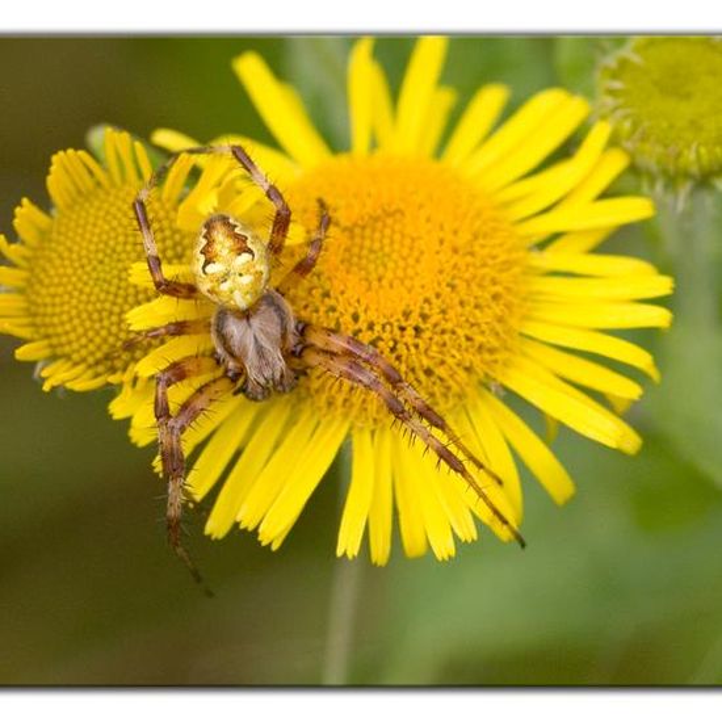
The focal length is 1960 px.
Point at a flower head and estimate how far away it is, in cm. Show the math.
Pixel: (424, 302)
Edge pixels: (267, 542), (562, 93)
Apparent size = √((562 - 267)² + (542 - 93)²) = 537 px
Actual size ≈ 2.1 cm
Distance from the camera = focal length × actual size / apparent size = 1960 × 2.1 / 537 = 7.7 cm
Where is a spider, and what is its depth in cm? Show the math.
Pixel: (271, 341)
Edge pixels: (133, 208), (523, 542)
Apparent size = √((523 - 133)² + (542 - 208)²) = 513 px
Actual size ≈ 2.0 cm
Distance from the camera = focal length × actual size / apparent size = 1960 × 2.0 / 513 = 7.6 cm
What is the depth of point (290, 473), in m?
0.077
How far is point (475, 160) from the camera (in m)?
0.082
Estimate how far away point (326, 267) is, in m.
0.076
